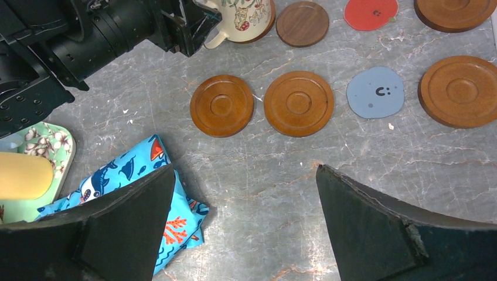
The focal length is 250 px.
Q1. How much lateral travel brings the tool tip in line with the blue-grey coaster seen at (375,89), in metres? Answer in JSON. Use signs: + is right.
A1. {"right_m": 0.200}

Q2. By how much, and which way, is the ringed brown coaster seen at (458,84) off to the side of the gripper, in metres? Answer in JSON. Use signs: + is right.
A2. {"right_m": 0.307}

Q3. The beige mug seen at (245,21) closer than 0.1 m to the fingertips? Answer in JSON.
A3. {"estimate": false}

